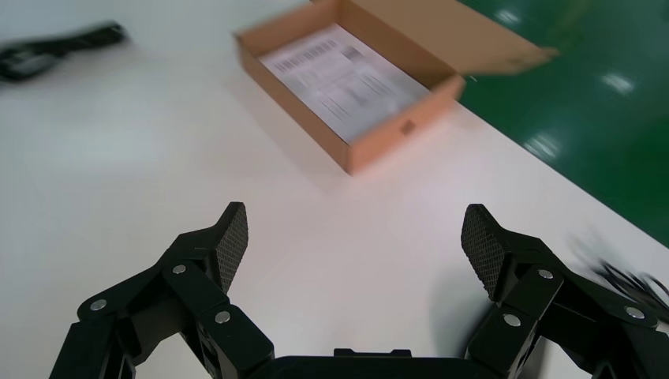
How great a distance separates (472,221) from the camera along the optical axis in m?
0.142

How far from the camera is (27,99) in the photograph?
47.9cm

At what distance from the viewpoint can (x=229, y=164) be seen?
43.4 centimetres

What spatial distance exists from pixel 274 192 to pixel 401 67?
0.297 meters

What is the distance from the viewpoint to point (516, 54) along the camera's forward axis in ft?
1.650

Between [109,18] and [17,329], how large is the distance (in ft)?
1.751

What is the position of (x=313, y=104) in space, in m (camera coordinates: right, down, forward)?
(-0.033, -0.127, 0.495)

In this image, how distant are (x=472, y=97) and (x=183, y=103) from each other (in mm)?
436

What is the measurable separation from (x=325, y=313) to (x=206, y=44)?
485 mm

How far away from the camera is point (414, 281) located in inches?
14.17

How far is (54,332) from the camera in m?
0.314

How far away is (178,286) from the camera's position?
9.1 centimetres

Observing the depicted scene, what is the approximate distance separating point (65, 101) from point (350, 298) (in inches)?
18.93

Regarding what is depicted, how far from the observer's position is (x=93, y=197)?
1.300 ft

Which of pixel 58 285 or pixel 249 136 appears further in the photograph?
pixel 249 136

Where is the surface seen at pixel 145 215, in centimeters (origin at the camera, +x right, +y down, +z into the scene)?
(-21.6, 2.6, 38.7)

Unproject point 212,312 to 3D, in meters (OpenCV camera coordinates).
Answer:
(-0.030, 0.028, 0.082)

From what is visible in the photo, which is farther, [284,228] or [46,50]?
[46,50]

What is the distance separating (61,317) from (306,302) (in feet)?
0.758

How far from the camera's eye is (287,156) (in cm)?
44.7
